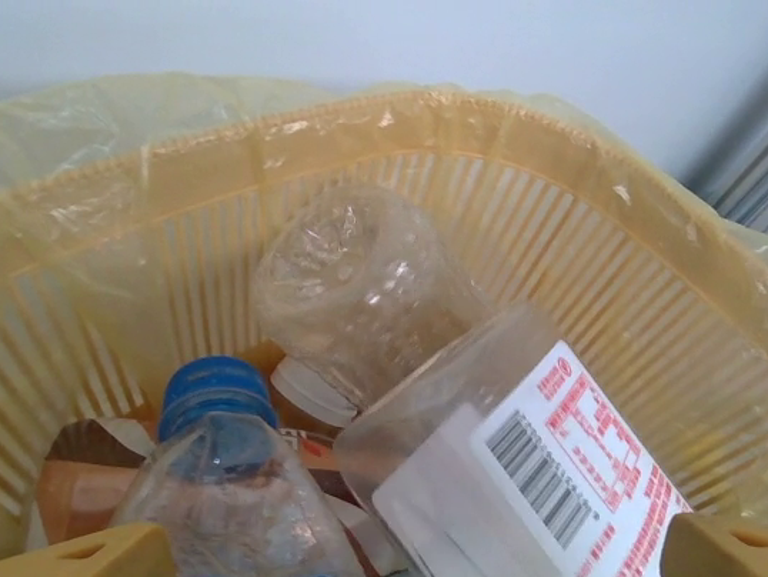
Query: From the wrist camera, does the small bottle at (219, 424) show up left or right of the gripper?
Result: Left.
Query: Still short of the small bottle at (219, 424) after the jaws advance 3 inches straight ahead? Reply YES or NO.
Result: NO.
